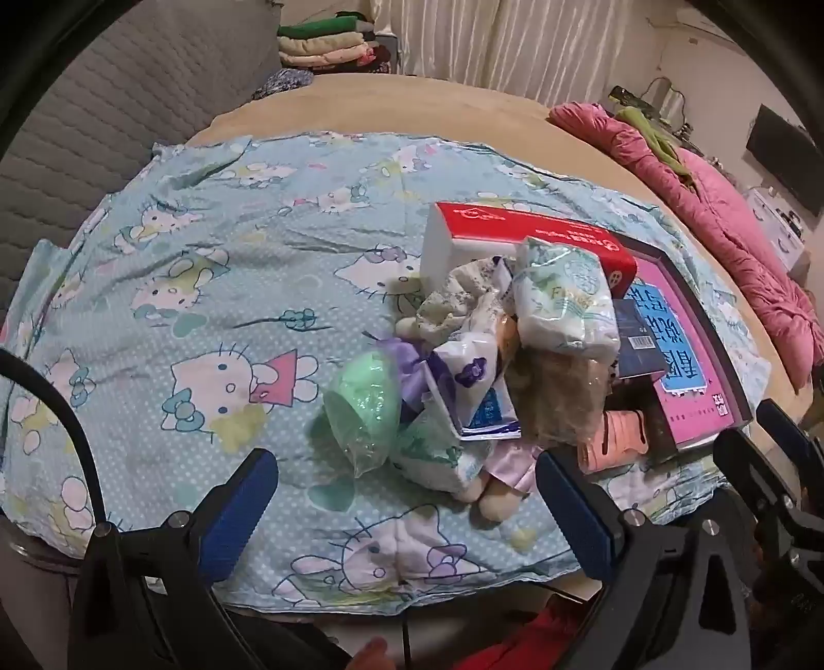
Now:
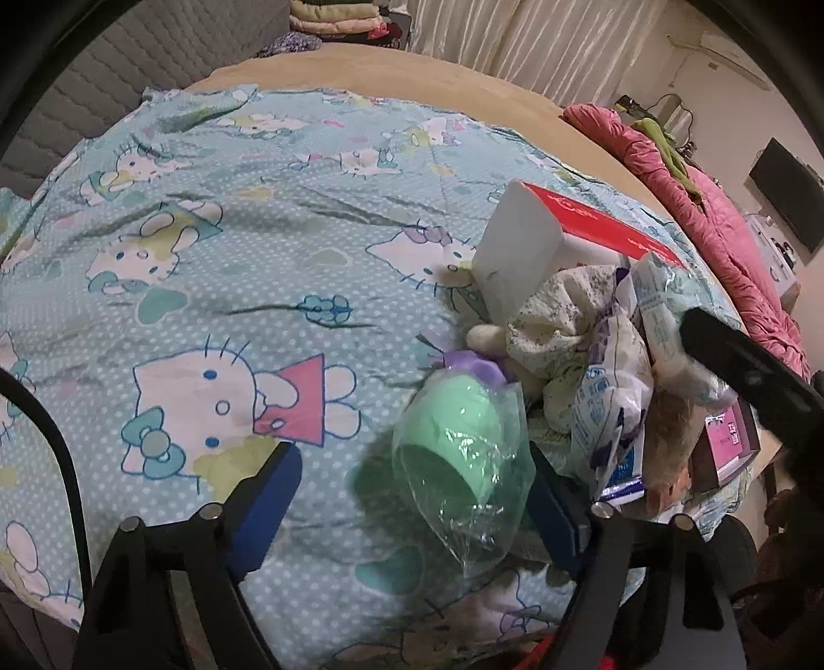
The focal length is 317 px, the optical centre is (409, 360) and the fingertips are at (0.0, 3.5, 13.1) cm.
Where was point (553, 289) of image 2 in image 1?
[446, 283]
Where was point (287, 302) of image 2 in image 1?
[273, 316]
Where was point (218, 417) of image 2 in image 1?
[227, 394]
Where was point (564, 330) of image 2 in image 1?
[455, 312]
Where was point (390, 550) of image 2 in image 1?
[332, 477]
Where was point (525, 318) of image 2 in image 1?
[426, 308]
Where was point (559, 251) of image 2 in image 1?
[454, 253]
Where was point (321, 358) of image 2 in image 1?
[294, 351]
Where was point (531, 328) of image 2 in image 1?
[433, 314]
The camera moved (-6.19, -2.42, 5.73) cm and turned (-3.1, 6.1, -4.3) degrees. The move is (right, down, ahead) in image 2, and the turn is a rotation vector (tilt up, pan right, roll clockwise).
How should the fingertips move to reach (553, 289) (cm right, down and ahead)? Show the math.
Same point in image 1: (446, 283)
Lens distortion: too large to triangulate
Depth ≈ 13.7 cm
Right of the camera ≈ 6.9 cm
Down from the camera ≈ -3.4 cm
From the fingertips = (right, down, depth) - fingertips = (6.9, -3.4, 13.7) - (0.0, 3.5, 13.1) = (6.9, -6.9, 0.6) cm
Is that point where the fingertips would close? no
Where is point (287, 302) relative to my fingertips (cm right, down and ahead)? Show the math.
Same point in image 1: (273, 316)
Lens distortion: too large to triangulate
Depth ≈ 16.1 cm
Right of the camera ≈ -6.6 cm
Down from the camera ≈ -3.1 cm
From the fingertips = (right, down, depth) - fingertips = (-6.6, -3.1, 16.1) - (0.0, 3.5, 13.1) = (-6.6, -6.6, 3.0) cm
Is that point where the fingertips would close? no
